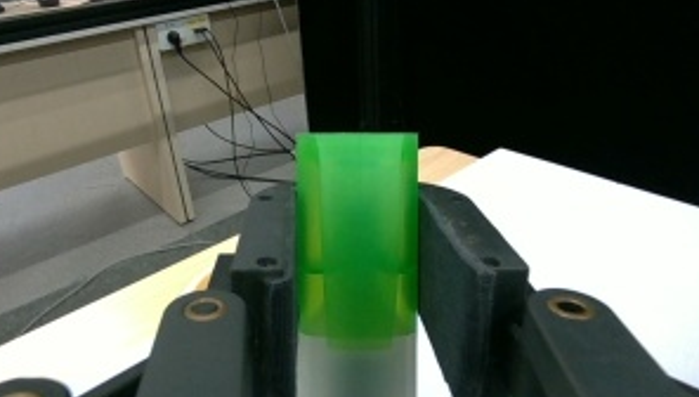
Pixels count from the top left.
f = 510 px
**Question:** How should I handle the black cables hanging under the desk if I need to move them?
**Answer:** Move them gently without tugging, since at least one is plugged into a power strip.

**Question:** how far between the point near (357, 237) and point (652, 98)
**Answer:** Estimated: 42.4 inches.

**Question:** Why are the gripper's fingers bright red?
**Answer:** They aren't red; they're dark grey or black.

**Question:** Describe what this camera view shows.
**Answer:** Two dark gripper fingers are on either side of an object with a translucent green upper part and a pale lower part. White and light wood-coloured surfaces lie below and beside it. In the background there is a desk with cables hanging down to a grey floor, next to a large black area.

